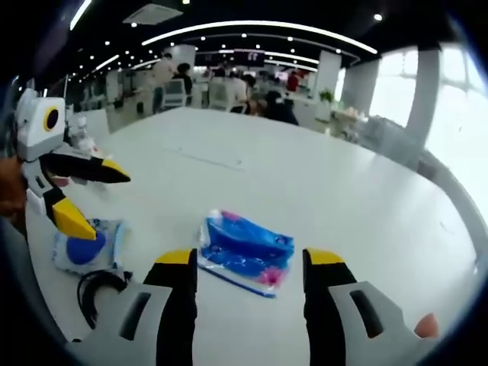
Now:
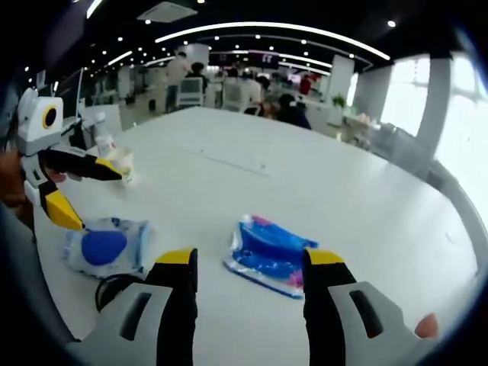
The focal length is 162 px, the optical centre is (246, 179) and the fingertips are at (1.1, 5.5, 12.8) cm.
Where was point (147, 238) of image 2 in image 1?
[122, 236]
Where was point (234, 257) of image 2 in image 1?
[202, 253]
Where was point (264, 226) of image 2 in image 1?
[235, 221]
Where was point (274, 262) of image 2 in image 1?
[242, 259]
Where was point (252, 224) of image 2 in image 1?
[221, 220]
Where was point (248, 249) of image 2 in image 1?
[217, 245]
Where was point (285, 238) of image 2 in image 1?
[257, 233]
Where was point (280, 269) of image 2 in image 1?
[250, 266]
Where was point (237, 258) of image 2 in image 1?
[206, 255]
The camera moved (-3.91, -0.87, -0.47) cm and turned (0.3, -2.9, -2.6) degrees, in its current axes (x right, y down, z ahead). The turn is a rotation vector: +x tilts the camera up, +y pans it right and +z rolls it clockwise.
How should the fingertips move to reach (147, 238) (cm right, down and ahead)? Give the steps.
In image 1: (122, 236)
Lens distortion: too large to triangulate
Depth by eye ≈ 22.5 cm
Right of the camera ≈ -16.9 cm
Down from the camera ≈ 10.1 cm
Offset = (right, down, depth) - fingertips = (-16.9, 10.1, 22.5) - (1.1, 5.5, 12.8) = (-18.0, 4.6, 9.7) cm
Between the fingers? no
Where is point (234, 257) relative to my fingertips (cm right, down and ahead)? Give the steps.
In image 1: (202, 253)
Lens distortion: too large to triangulate
Depth by eye ≈ 21.5 cm
Right of the camera ≈ -1.8 cm
Down from the camera ≈ 11.2 cm
Offset = (right, down, depth) - fingertips = (-1.8, 11.2, 21.5) - (1.1, 5.5, 12.8) = (-2.9, 5.7, 8.7) cm
Between the fingers? no
